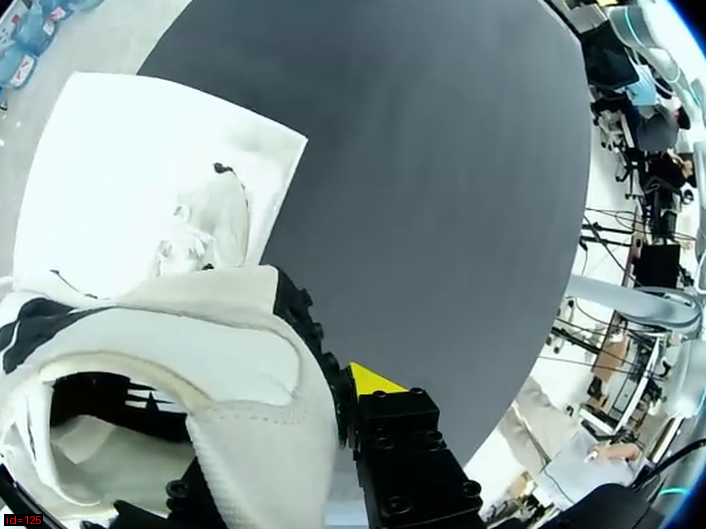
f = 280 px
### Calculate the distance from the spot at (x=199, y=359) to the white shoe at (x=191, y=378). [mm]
6 millimetres

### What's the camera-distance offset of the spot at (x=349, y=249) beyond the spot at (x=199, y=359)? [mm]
315 millimetres

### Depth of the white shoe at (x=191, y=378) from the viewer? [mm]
61 millimetres

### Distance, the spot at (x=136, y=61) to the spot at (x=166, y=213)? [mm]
303 millimetres

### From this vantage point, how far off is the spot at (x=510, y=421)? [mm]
1233 millimetres

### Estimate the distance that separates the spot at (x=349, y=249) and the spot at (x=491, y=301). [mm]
294 millimetres

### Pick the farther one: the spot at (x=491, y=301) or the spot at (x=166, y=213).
The spot at (x=491, y=301)

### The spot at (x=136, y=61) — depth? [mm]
241 millimetres

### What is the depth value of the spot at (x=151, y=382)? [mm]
59 millimetres

